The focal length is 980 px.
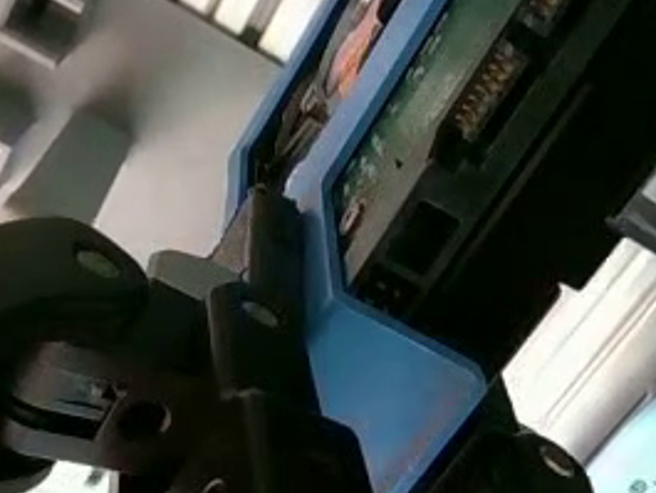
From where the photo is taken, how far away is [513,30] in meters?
0.128

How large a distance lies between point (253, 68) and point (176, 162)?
56 millimetres

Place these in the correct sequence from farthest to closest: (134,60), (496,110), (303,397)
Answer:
(134,60) → (496,110) → (303,397)

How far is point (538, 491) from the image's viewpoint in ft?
0.397

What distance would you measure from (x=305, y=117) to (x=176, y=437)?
0.382ft

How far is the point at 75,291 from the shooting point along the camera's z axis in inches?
4.15

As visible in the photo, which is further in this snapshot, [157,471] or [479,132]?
[479,132]

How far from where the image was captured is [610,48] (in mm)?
125

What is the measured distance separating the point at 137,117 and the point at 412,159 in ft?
1.097

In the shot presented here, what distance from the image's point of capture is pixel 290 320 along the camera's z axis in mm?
122

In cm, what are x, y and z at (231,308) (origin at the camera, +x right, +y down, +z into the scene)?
(-1.2, 0.7, 11.7)

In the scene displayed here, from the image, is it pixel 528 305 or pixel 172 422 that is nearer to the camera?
pixel 172 422

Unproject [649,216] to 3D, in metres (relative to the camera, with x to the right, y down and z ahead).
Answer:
(0.105, -0.009, 0.329)

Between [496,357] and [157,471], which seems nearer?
[157,471]

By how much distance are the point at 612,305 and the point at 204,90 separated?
0.230 meters

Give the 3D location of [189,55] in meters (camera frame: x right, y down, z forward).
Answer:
(-0.062, -0.083, 0.445)

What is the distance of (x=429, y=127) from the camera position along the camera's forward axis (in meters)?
0.136

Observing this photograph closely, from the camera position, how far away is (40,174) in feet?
1.202

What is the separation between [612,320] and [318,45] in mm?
319

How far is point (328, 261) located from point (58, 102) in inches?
13.37

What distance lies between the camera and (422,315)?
138mm

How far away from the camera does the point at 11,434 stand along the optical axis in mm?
105

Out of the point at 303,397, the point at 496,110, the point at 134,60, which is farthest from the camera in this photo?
the point at 134,60
